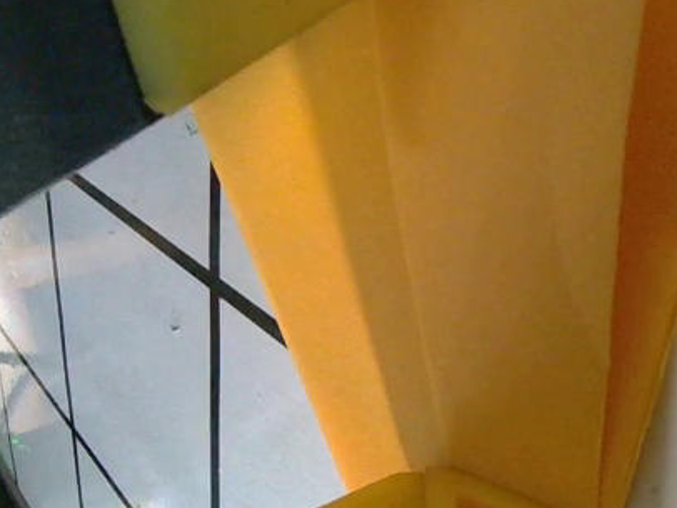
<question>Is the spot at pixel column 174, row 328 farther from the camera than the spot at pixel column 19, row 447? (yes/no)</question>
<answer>No.</answer>
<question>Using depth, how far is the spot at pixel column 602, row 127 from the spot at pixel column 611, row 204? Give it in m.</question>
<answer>~0.007 meters.</answer>
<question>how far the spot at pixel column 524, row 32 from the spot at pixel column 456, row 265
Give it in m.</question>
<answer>~0.028 meters.</answer>
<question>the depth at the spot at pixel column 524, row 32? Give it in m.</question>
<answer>~0.064 meters.</answer>
